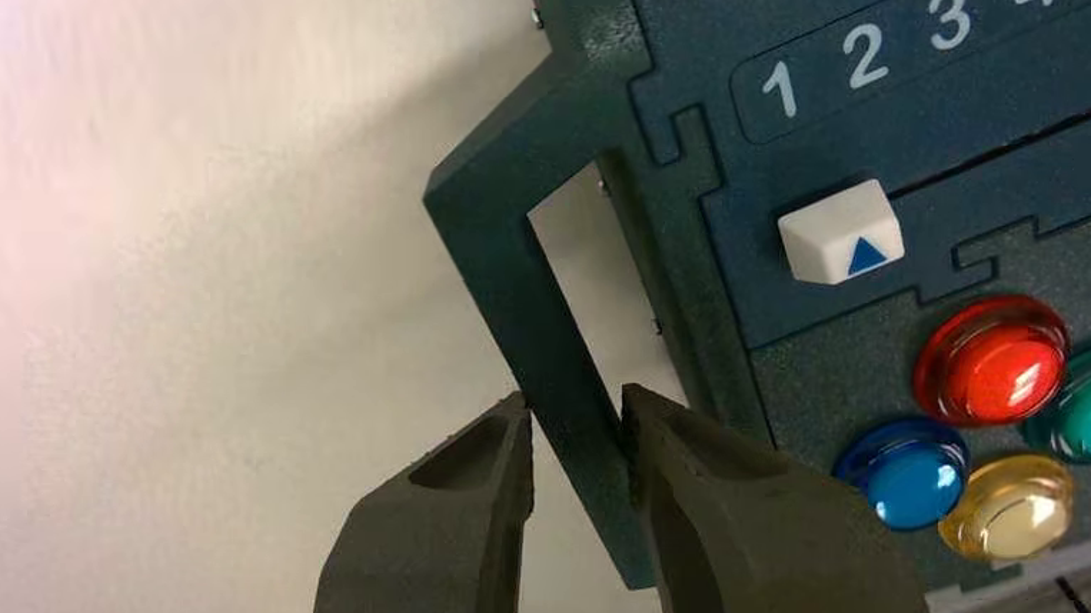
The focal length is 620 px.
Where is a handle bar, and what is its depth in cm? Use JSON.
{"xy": [559, 345], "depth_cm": 12.5}
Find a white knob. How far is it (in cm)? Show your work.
Position in the image: (840, 232)
Opposite edges: (824, 197), (857, 276)
Size in pixels = √((857 - 824)² + (276 - 197)²) = 86 px
Actual size ≈ 1.6 cm
Depth = focal length · actual size / size in pixels = 620 · 1.6 / 86 = 11.5 cm
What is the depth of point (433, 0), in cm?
17.7
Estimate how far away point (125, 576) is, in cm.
26.2
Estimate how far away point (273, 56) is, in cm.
18.0
